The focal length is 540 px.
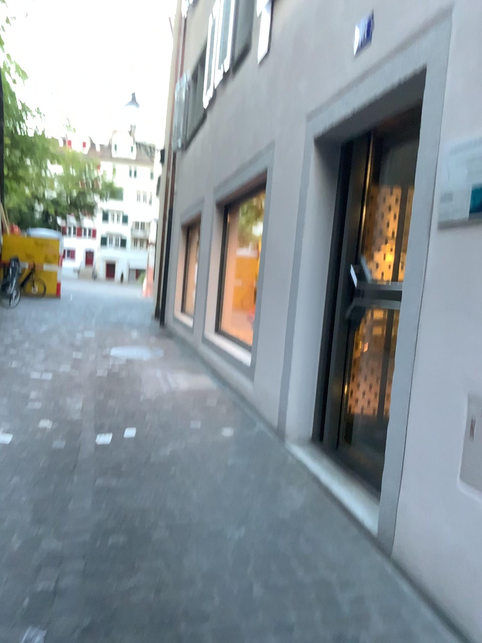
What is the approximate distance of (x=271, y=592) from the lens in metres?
2.05

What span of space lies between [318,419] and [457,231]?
1920 mm

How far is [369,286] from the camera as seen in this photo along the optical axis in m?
3.46

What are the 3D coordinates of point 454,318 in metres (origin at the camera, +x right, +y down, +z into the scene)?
(0.79, 0.02, 1.98)

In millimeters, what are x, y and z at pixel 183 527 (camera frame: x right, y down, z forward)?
(-264, 991, 2504)

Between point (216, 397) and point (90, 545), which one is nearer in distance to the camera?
point (90, 545)

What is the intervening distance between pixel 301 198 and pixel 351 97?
0.89 meters

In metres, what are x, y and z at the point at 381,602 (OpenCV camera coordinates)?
(0.53, 1.09, 2.03)

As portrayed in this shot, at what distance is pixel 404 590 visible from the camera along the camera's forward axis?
2.10 meters

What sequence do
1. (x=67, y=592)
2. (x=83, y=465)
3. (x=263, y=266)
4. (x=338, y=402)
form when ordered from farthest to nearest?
(x=263, y=266) → (x=338, y=402) → (x=83, y=465) → (x=67, y=592)

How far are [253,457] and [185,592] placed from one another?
1473 millimetres

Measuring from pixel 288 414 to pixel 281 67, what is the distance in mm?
2742

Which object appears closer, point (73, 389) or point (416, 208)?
point (416, 208)

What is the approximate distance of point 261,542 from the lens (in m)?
2.40

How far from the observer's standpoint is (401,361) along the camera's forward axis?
2301mm

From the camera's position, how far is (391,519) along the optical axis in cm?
228

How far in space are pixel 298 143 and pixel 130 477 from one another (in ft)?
8.13

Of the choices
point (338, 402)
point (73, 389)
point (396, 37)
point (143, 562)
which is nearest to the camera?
point (143, 562)

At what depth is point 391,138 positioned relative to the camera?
3.38 meters

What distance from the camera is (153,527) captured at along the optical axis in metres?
2.49

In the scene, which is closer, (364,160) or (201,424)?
(364,160)

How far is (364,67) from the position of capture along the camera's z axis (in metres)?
2.89

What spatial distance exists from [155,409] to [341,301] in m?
1.84
